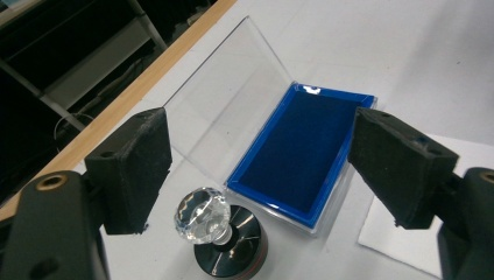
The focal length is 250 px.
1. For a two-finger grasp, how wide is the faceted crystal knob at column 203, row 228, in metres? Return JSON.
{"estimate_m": 0.032}
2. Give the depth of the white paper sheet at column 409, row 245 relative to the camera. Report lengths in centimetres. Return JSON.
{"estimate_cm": 16.4}
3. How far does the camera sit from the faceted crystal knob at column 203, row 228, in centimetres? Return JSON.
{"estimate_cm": 14.0}
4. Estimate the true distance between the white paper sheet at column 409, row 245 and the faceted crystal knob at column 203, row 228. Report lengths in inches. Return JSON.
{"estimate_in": 5.3}
